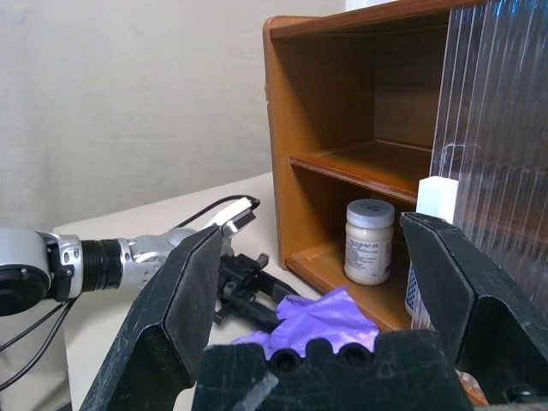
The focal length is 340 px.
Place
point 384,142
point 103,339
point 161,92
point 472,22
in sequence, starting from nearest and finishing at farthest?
point 472,22 < point 103,339 < point 384,142 < point 161,92

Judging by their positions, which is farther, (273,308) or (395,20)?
(273,308)

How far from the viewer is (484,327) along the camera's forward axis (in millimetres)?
67

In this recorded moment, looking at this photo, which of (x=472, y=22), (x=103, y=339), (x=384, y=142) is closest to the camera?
(x=472, y=22)

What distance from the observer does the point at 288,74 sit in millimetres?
405

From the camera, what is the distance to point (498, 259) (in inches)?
9.37

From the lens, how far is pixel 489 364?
6.8cm

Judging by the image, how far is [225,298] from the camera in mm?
385

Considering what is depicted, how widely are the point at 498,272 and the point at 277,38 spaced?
0.38 m

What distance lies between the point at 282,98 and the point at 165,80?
580mm

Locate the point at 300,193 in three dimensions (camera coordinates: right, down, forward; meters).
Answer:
(0.043, -0.017, 0.470)

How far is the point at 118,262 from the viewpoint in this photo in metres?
0.34

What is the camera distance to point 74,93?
2.524 ft

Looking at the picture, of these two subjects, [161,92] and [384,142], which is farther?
[161,92]

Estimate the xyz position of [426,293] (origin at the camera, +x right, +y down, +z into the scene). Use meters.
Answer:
(0.042, 0.023, 0.088)

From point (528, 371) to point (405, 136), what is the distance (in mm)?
480

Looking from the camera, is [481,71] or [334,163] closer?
[481,71]

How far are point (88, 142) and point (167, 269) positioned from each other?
870 millimetres

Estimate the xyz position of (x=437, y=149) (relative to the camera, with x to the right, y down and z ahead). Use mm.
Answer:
(125, -43, 247)

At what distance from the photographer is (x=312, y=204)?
491mm

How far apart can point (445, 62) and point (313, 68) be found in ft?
0.74

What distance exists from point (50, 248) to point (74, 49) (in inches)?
24.65

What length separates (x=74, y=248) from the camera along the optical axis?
32.1 cm
